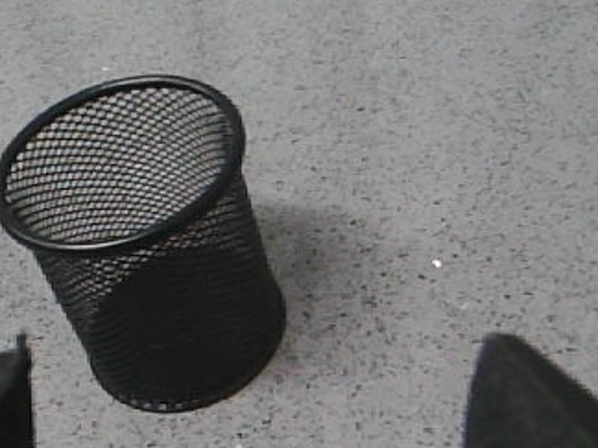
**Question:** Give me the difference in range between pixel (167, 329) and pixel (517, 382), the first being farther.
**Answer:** approximately 0.215 m

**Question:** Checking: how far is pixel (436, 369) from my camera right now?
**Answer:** approximately 0.341 m

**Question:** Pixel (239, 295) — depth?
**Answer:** approximately 0.325 m

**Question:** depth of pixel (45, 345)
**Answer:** approximately 0.375 m

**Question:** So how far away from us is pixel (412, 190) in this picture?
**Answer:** approximately 0.408 m

